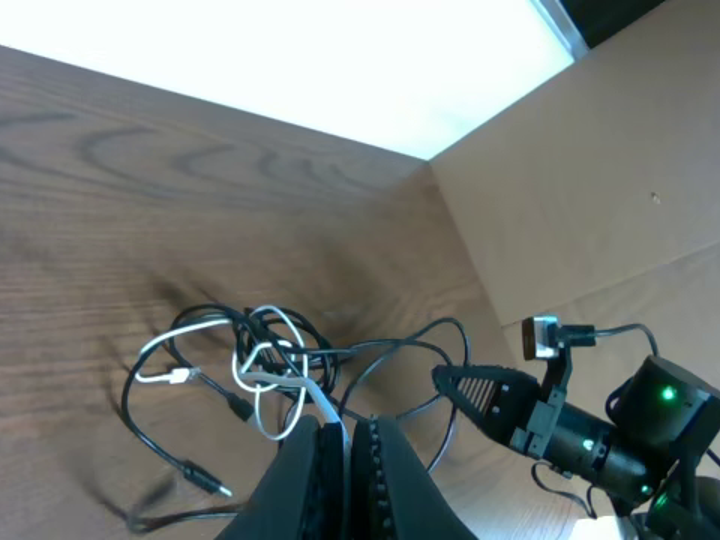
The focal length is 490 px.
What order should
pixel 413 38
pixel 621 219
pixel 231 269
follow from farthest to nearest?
1. pixel 621 219
2. pixel 413 38
3. pixel 231 269

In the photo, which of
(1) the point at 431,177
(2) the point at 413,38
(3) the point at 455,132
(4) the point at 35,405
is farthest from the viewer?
(1) the point at 431,177

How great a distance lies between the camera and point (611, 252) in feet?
3.02

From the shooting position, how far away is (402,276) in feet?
2.68

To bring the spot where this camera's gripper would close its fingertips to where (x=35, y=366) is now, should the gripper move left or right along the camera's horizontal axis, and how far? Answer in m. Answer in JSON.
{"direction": "left", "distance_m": 0.236}

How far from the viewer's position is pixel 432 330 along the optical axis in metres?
0.82

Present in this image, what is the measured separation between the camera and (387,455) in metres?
0.07

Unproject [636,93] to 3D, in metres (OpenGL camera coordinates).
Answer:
(0.494, 0.315, -0.875)

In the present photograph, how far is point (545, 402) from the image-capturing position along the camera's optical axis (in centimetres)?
41.4

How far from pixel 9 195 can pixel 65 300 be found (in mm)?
97

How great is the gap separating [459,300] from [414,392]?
0.29m

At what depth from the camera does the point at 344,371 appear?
608mm

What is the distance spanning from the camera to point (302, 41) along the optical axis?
591 millimetres

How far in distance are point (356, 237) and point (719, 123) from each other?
634mm

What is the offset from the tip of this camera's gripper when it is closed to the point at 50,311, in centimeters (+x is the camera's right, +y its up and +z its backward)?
(-24.0, 0.1, -27.9)

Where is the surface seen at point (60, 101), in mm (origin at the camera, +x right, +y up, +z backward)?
(-287, 162, -457)

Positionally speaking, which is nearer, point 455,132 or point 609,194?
point 609,194

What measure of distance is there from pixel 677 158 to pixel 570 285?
0.29 meters

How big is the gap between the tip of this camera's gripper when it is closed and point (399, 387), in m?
0.60

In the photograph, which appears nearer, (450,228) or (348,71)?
(348,71)

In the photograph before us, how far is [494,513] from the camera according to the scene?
28.81 inches

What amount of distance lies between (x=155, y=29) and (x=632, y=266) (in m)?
0.85

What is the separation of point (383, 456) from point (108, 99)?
54.7 cm

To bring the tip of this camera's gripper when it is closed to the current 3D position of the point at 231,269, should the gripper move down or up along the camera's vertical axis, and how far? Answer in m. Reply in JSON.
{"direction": "up", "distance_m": 0.035}

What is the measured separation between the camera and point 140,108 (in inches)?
20.89

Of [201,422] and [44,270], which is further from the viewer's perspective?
[201,422]

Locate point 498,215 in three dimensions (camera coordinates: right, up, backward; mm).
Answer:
(292, 115, -1036)
